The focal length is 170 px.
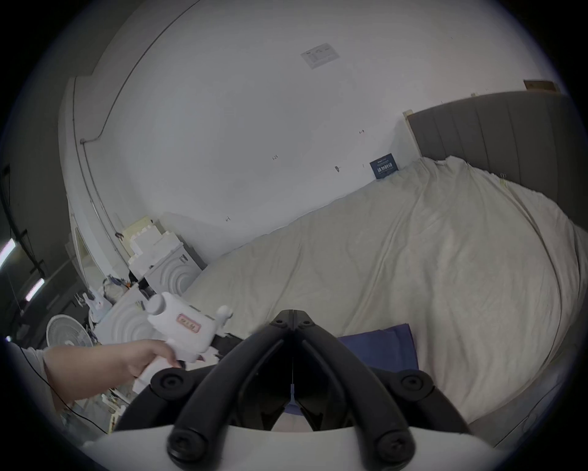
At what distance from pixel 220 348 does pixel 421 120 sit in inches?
47.15

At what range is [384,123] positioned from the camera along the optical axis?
0.898 m

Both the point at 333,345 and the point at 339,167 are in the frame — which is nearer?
the point at 333,345

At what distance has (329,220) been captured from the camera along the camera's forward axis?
0.860 metres

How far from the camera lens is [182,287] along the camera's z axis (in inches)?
51.89

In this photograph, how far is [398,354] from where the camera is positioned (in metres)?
0.208

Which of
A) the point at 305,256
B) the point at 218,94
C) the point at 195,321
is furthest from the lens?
the point at 218,94

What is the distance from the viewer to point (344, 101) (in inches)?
34.68

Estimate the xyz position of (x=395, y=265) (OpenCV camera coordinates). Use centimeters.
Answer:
(24.8, 7.3, 37.6)

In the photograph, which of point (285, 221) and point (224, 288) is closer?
point (224, 288)

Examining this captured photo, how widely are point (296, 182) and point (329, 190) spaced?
9.18 inches

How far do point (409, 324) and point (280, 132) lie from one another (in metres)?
1.220

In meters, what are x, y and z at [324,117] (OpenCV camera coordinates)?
(0.196, -0.776, 0.960)

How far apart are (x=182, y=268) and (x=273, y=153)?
1299 millimetres

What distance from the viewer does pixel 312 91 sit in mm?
884

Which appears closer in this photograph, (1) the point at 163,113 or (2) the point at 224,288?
(2) the point at 224,288

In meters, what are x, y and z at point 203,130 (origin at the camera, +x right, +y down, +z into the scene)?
(-0.728, -0.841, 1.102)

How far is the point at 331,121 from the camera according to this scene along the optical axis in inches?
38.00

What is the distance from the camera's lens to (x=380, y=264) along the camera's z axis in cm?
40.9

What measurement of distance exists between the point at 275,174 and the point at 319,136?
0.407 metres

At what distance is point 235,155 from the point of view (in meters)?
1.168

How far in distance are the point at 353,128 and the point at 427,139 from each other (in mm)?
476

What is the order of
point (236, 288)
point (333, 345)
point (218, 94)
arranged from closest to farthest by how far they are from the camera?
point (333, 345), point (236, 288), point (218, 94)
